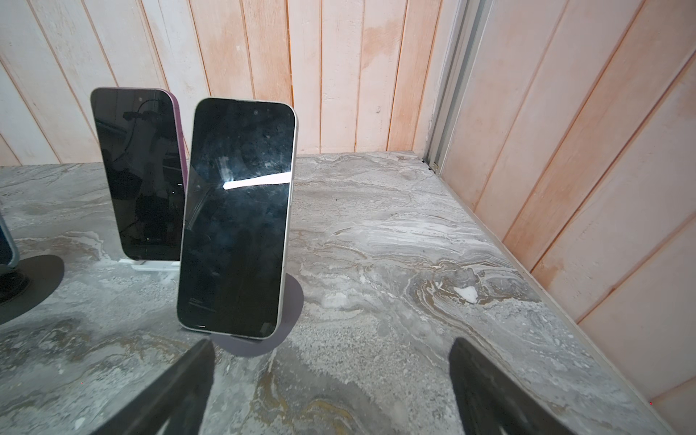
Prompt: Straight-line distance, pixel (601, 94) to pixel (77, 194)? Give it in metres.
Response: Around 0.658 m.

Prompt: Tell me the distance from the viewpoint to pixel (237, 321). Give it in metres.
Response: Its depth is about 0.159 m.

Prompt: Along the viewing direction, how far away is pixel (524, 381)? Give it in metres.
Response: It's 0.182 m away.

